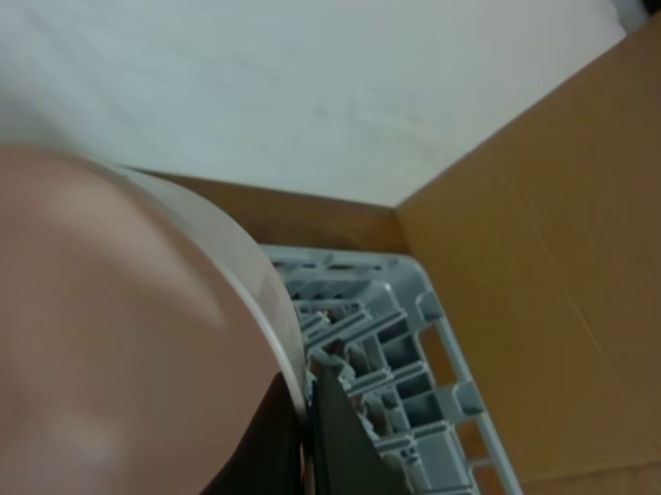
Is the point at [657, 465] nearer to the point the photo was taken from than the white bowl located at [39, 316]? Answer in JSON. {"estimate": false}
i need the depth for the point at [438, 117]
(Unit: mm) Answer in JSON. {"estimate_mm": 536}
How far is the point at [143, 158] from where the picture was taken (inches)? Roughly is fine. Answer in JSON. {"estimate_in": 16}
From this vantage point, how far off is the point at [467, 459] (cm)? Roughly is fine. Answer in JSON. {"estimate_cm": 44}
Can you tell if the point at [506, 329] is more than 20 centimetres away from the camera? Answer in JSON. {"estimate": true}
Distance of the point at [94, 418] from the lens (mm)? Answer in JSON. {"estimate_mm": 129}
